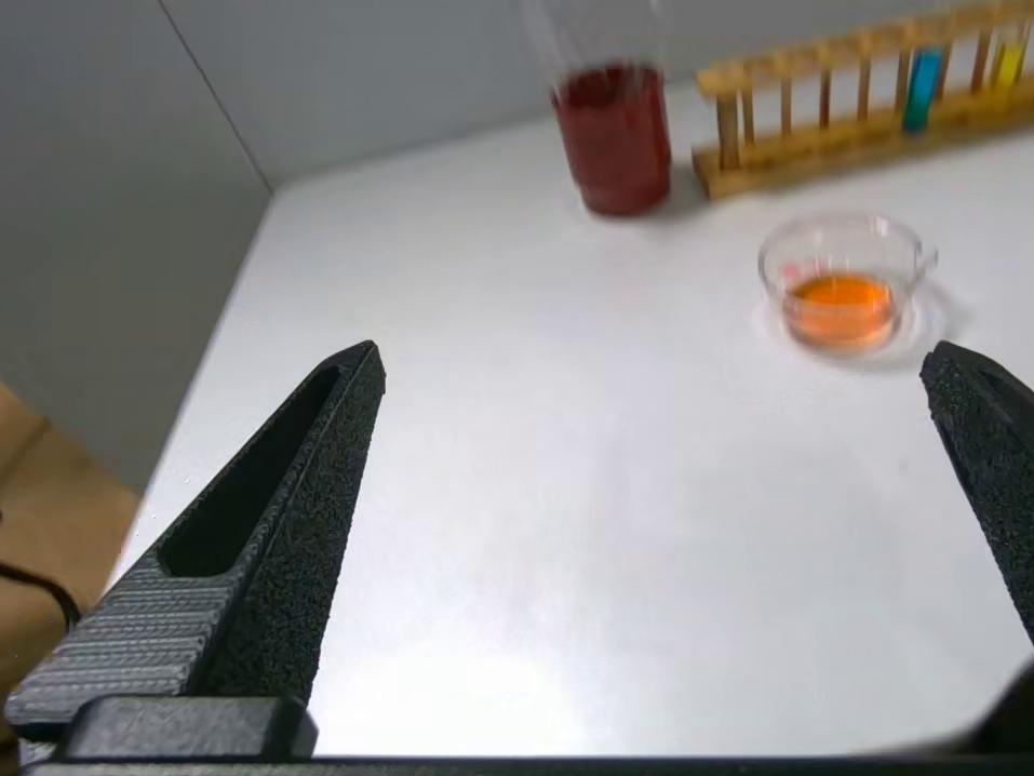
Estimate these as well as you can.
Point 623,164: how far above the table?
0.042 m
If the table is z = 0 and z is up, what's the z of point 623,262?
0.000 m
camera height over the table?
0.290 m
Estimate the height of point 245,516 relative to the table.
0.228 m
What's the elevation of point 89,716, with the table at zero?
0.236 m
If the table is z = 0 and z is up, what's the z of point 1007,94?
0.016 m
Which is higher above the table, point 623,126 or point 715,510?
point 623,126
